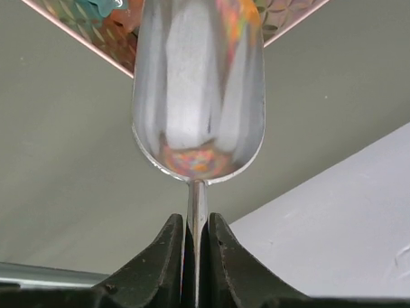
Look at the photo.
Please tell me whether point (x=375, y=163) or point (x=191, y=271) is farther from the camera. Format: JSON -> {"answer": "point (x=375, y=163)"}
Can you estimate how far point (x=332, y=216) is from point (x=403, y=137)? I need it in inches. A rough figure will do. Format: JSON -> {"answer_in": 5}
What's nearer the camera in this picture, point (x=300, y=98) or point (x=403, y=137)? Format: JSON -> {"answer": "point (x=300, y=98)"}
